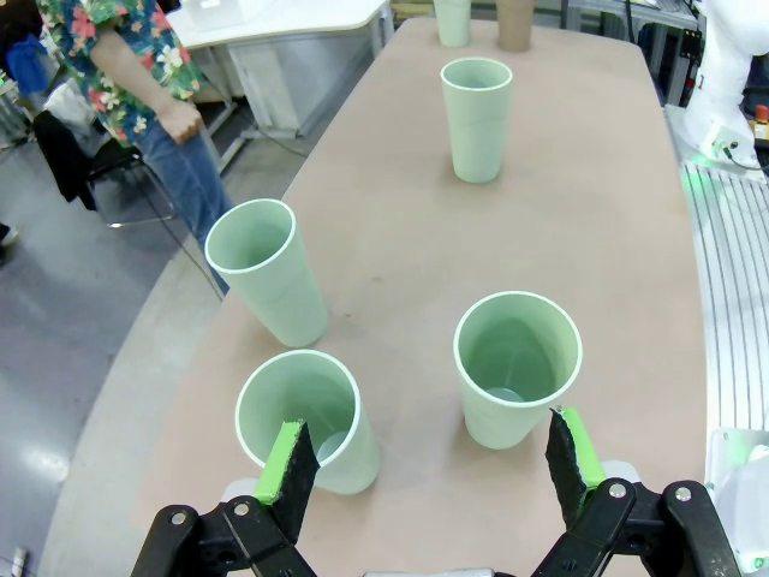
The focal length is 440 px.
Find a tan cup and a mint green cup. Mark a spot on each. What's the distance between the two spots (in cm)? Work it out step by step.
Tan cup: at (517, 42), depth: about 80.0 cm
Mint green cup: at (255, 247), depth: about 43.2 cm
Offset across the image: about 64.9 cm
Depth offset = 80.0 - 43.2 = 36.8 cm
Straight-line distance = sqrt(offset across the image^2 + depth offset^2) = sqrt(64.9^2 + 36.8^2) = 74.6 cm
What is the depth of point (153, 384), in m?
1.564
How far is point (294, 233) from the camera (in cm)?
37.8
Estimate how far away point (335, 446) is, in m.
0.404
